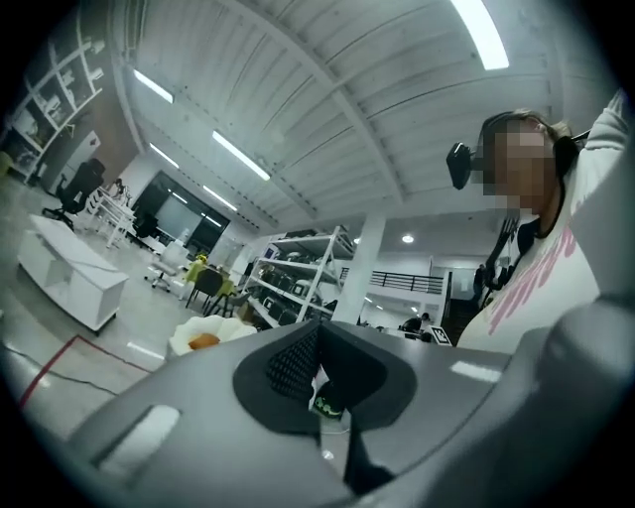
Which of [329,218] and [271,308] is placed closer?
[271,308]

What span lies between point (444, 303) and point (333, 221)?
9.740ft

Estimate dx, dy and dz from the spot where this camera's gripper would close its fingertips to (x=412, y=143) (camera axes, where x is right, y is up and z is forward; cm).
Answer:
(103.4, 127.5, 124.4)

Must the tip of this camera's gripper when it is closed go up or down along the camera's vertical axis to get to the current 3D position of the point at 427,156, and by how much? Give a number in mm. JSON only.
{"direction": "up", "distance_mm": 1165}

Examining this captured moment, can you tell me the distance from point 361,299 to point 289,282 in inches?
40.51

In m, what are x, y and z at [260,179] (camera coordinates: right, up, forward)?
(-1.373, 1.589, 3.065)

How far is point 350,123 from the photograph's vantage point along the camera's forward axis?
1.441 meters

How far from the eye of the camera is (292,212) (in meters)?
3.967

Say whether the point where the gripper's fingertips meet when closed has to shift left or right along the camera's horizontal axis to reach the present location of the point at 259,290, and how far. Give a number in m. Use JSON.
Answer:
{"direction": "left", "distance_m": 1.223}

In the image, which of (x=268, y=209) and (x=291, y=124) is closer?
(x=291, y=124)

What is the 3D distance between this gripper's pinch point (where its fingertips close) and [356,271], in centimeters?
188.5

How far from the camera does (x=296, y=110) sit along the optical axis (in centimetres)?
146.5

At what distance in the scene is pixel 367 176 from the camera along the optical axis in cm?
206.2

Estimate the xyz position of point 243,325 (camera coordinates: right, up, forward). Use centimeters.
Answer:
(-86.5, -85.3, 145.4)

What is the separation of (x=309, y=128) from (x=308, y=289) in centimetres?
211.2

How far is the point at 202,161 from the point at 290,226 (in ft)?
10.032

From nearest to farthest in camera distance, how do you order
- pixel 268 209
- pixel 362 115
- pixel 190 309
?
1. pixel 362 115
2. pixel 190 309
3. pixel 268 209

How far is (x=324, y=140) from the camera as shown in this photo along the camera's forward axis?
176.7 centimetres

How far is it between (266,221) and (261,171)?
103.72 inches

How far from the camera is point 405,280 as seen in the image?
271.29 inches

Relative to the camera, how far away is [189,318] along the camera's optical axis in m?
1.718

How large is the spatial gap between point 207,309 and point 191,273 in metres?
0.755

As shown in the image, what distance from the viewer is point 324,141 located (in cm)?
177.9

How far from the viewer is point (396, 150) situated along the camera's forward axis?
1521 mm

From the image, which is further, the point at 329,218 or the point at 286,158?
the point at 329,218

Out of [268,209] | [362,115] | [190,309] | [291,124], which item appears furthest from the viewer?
[268,209]

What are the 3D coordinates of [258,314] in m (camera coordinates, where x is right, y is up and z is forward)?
(-1.290, -1.327, 2.804)
